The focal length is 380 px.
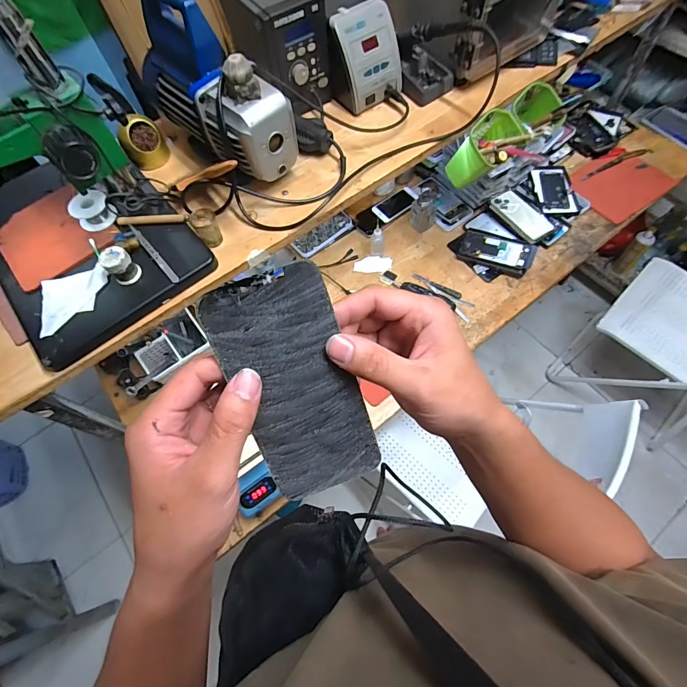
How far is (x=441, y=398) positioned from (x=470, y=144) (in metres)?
0.612

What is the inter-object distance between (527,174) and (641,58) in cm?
38.1

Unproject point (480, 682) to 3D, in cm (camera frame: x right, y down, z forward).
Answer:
(7.9, 19.5, 21.9)

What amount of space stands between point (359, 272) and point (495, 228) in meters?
0.384

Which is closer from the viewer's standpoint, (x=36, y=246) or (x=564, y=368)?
(x=36, y=246)

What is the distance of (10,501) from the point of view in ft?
4.656

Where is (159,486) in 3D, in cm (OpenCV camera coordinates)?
(-10.0, 7.8, 20.8)

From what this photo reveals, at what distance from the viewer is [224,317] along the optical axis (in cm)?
21.8

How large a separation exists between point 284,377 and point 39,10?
62.87 inches

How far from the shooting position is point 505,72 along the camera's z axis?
68.0 centimetres

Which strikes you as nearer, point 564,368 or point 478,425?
point 478,425

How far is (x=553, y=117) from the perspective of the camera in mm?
706

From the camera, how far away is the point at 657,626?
0.749 feet

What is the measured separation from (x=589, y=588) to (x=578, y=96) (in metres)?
1.307

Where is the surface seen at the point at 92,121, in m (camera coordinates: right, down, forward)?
(-0.304, -0.268, 0.459)

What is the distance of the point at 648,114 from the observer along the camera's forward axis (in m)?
1.153

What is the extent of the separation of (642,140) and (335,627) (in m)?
1.397

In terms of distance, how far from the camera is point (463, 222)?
1035mm

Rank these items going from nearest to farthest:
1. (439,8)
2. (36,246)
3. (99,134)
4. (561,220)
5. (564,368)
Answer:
(99,134), (36,246), (439,8), (561,220), (564,368)

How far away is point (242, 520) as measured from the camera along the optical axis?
758 millimetres

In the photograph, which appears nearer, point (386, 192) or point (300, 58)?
point (300, 58)

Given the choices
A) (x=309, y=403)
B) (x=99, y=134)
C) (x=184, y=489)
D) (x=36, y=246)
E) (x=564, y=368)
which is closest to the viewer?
(x=184, y=489)

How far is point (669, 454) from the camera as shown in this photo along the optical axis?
1.364 meters
